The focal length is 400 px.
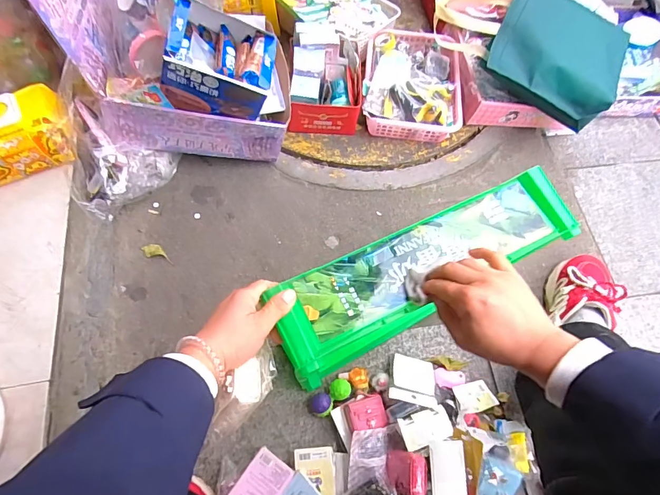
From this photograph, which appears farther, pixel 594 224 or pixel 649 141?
pixel 649 141

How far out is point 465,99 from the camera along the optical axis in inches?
34.03

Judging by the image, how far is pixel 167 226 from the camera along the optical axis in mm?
784

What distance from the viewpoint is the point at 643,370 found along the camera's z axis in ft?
1.000

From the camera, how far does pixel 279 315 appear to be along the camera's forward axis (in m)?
0.418

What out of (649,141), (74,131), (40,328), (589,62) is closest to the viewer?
(40,328)

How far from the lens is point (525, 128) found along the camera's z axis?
91.2cm

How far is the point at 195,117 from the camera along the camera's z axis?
0.701 meters

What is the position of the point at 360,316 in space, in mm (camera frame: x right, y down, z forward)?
(34, 76, 448)

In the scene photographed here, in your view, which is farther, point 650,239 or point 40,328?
point 650,239

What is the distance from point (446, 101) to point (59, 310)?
786 mm

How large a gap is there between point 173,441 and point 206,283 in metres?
0.462

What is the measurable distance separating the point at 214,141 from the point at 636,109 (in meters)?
0.931

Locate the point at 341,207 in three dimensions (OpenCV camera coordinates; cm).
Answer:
(2.3, -8.0, 81.3)

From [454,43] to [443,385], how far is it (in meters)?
0.731

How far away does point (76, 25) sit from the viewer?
662mm

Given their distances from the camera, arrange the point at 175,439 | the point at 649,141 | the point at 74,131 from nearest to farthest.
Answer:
the point at 175,439
the point at 74,131
the point at 649,141

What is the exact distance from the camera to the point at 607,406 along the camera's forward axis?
294 millimetres

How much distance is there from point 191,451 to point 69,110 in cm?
55.1

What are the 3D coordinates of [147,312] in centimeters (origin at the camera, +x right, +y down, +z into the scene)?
(-32.0, 11.3, 70.8)

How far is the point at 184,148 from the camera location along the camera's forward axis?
763 millimetres

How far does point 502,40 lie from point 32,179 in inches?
34.47

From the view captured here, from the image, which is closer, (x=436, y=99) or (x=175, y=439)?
(x=175, y=439)
